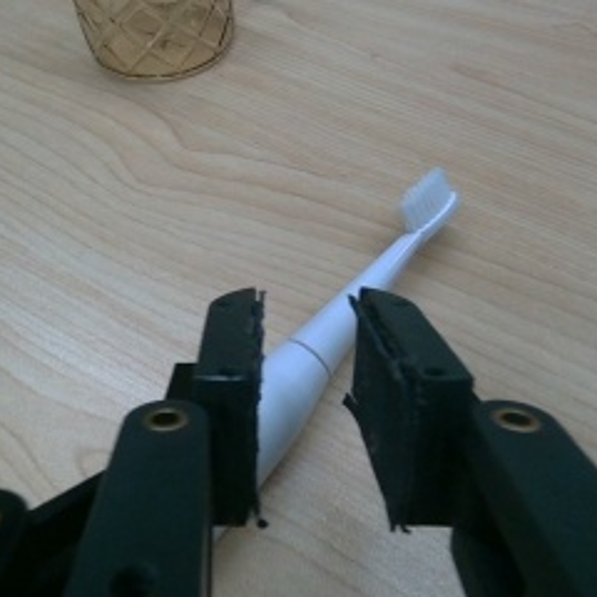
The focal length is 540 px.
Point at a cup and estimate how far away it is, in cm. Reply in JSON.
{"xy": [157, 41], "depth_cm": 23.4}
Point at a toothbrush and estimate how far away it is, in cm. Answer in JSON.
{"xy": [302, 361], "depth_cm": 14.6}
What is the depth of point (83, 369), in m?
0.165
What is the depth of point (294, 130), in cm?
22.4
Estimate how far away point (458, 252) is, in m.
0.185
